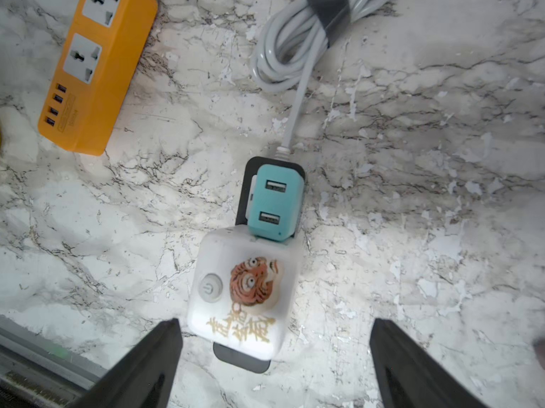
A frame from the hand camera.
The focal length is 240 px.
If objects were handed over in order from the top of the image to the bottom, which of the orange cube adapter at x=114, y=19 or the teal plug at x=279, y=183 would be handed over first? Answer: the orange cube adapter
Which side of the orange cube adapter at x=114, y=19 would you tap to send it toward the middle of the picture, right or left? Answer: left
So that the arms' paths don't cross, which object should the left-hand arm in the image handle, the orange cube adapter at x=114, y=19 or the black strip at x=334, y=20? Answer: the orange cube adapter
